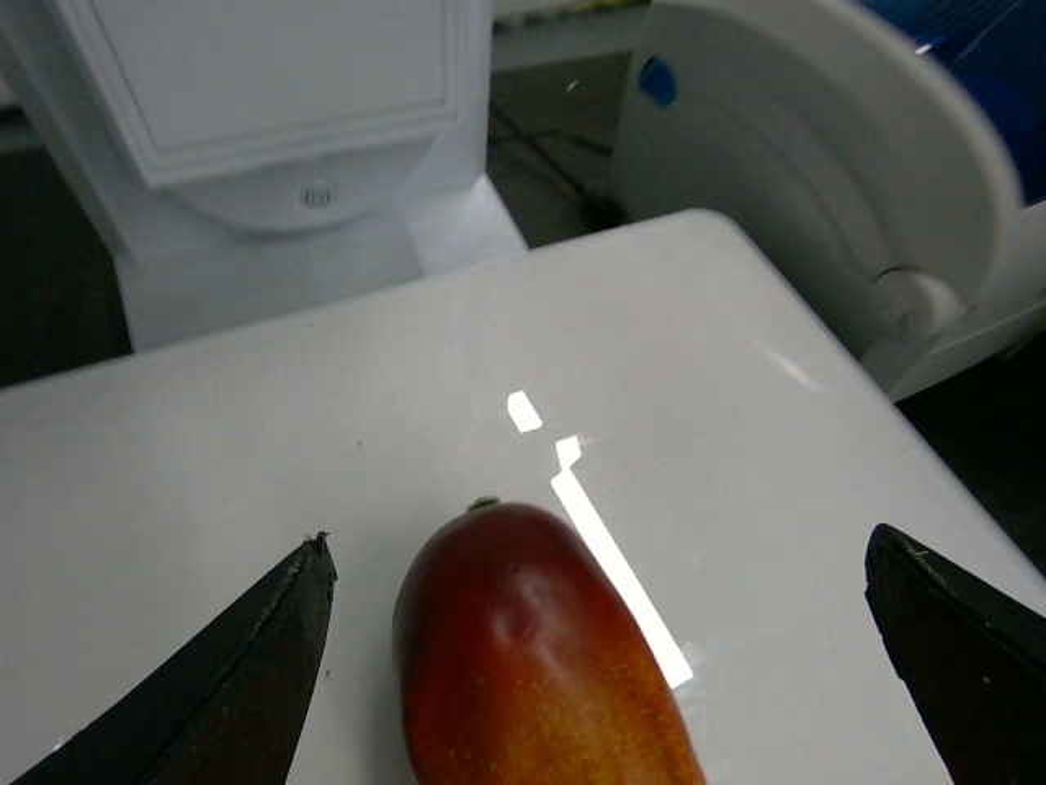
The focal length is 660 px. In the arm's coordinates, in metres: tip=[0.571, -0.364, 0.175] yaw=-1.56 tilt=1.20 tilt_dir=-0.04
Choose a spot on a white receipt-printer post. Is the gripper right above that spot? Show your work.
White receipt-printer post: at (280, 131)
Where the gripper would land: (556, 657)
Error right in the image ≈ -0.101 m
Error up in the image ≈ 0.196 m
Image right, in the arm's axes = (cos(yaw), sin(yaw)) = (cos(-1.56), sin(-1.56)) = (0.011, -1.000)
Image up, in the arm's axes = (-sin(yaw), cos(yaw)) = (1.000, 0.011)
Move = error right * image right + error up * image up = -0.101 * (0.011, -1.000) + 0.196 * (1.000, 0.011) = (0.195, 0.103) m
New position = tip + move = (0.571, -0.364) + (0.195, 0.103) = (0.766, -0.261) m
Distance to move = sqrt(0.195^2 + 0.103^2) = 0.221 m
Lined up (within 0.02 m)? 0.221 >= 0.02, so no
